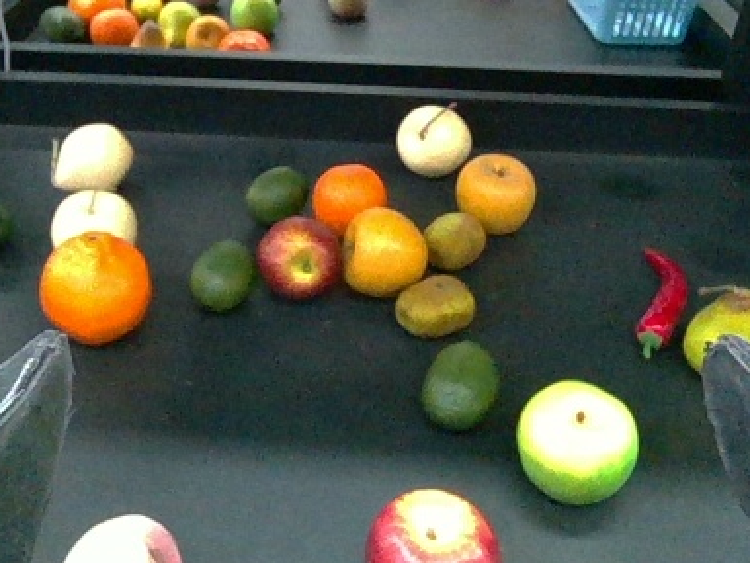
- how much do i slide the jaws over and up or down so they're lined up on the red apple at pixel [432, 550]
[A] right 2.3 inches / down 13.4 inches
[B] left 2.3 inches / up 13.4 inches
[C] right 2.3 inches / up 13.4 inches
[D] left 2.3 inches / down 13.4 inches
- A
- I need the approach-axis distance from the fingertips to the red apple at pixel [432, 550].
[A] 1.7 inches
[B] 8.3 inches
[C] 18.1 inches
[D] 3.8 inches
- B
